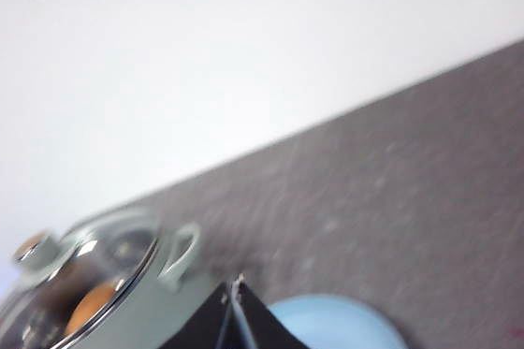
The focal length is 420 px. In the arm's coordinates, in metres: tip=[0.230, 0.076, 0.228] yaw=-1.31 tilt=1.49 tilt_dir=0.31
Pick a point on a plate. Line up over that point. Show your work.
Plate: pixel (336, 334)
Spot straight below the gripper: below the picture
Gap right in the picture ~ -0.002 m
Gap up in the picture ~ 0.176 m
Picture right, in the arm's axes = (cos(yaw), sin(yaw)) = (cos(-1.31), sin(-1.31)) = (0.258, -0.966)
Picture up, in the arm's axes = (-sin(yaw), cos(yaw)) = (0.966, 0.258)
Move = gap right * picture right + gap up * picture up = -0.002 * (0.258, -0.966) + 0.176 * (0.966, 0.258) = (0.169, 0.047) m
Goal = tip + move = (0.230, 0.076) + (0.169, 0.047) = (0.399, 0.123) m
Distance to move = sqrt(0.169**2 + 0.047**2) = 0.175 m
Lined up to begin with (within 0.02 m)? 0.175 >= 0.02, so no
